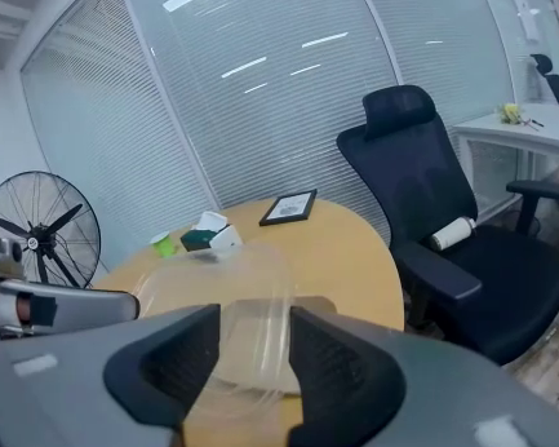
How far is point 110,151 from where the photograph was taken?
32.23 inches

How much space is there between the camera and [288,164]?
0.913 meters

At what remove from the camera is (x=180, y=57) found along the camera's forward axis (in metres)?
0.668

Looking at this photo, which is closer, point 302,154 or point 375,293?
point 375,293

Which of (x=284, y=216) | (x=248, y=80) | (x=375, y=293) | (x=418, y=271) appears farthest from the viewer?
(x=248, y=80)

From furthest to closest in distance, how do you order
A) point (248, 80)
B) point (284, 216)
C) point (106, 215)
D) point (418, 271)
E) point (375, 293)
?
point (106, 215) → point (248, 80) → point (284, 216) → point (418, 271) → point (375, 293)

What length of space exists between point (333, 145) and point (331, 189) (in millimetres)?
214

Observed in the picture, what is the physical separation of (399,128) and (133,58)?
1281 millimetres

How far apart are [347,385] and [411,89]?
932mm

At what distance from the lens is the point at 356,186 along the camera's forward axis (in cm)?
95.9

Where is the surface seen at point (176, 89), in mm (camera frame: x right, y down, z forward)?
(-481, -643, 735)

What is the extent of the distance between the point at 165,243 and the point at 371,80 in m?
1.111

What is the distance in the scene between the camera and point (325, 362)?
0.261 ft

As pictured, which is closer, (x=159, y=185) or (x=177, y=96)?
(x=177, y=96)

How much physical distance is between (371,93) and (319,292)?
0.742m

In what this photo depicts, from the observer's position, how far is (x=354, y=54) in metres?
0.705

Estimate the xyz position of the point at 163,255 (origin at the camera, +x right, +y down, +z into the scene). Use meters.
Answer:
(-0.390, 0.112, 0.588)

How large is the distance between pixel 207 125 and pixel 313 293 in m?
0.872

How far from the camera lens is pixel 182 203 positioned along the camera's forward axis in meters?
0.973

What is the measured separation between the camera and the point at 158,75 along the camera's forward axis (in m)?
0.680

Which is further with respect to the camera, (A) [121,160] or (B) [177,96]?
(A) [121,160]

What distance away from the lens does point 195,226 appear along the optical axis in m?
0.509

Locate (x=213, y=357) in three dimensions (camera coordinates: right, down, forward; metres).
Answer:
(-0.037, 0.080, 0.099)
